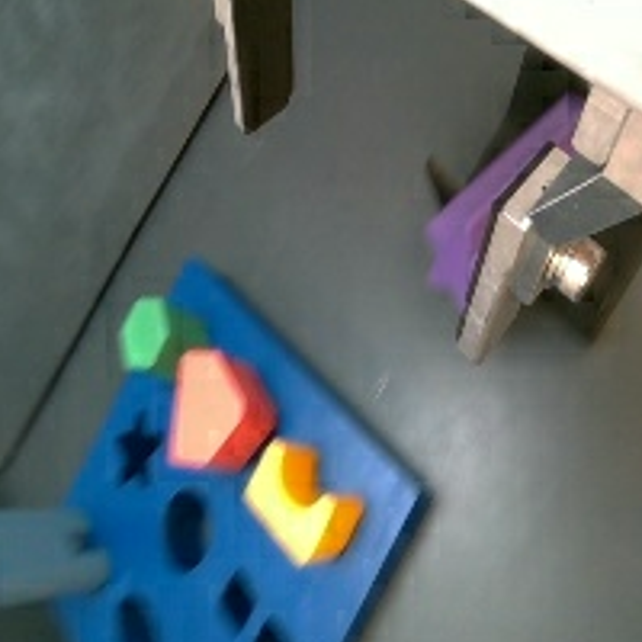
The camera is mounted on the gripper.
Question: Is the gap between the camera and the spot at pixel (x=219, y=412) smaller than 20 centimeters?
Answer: no

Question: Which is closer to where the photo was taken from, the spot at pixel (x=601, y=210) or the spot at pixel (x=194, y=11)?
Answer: the spot at pixel (x=601, y=210)

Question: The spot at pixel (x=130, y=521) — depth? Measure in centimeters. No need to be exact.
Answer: ~39 centimeters

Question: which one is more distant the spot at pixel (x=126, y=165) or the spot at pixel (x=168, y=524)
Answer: the spot at pixel (x=126, y=165)

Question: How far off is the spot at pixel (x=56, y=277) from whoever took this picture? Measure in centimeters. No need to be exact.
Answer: ~49 centimeters

